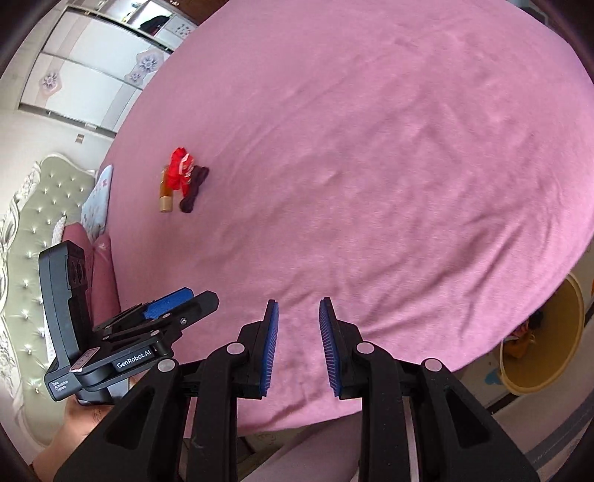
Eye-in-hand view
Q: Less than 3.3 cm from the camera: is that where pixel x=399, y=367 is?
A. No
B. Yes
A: A.
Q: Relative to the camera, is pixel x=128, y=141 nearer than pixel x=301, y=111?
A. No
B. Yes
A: A.
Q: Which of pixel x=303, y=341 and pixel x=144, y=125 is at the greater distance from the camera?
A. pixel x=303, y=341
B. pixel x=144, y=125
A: B.
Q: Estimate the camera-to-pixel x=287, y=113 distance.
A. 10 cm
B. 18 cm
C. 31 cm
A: C.
